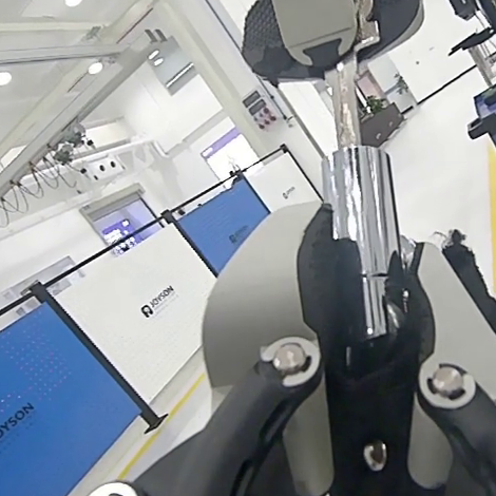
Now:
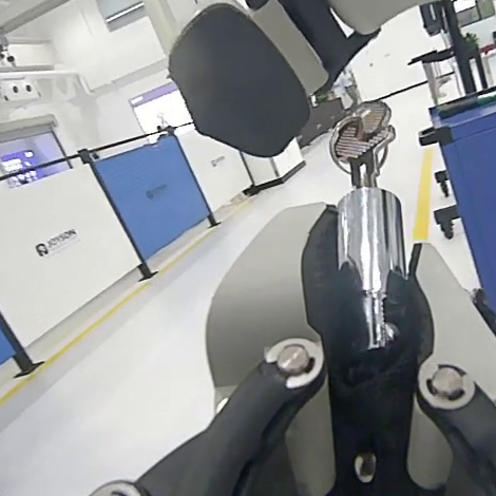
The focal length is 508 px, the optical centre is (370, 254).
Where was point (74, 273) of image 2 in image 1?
[179, 327]
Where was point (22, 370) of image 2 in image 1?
[150, 426]
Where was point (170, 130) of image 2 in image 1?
[241, 173]
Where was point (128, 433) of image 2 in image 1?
hidden
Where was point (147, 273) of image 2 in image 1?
hidden
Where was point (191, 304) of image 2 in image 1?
hidden
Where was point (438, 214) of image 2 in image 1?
out of view
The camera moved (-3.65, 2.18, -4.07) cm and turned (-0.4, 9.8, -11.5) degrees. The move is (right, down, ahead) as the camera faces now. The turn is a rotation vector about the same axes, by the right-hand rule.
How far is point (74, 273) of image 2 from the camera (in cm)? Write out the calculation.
Same point in image 1: (179, 327)
Lens distortion: too large to triangulate
Estimated depth ≈ 362.5 cm
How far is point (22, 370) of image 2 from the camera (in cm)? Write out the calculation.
Same point in image 1: (150, 426)
Lens distortion: too large to triangulate
Estimated depth ≈ 304.5 cm
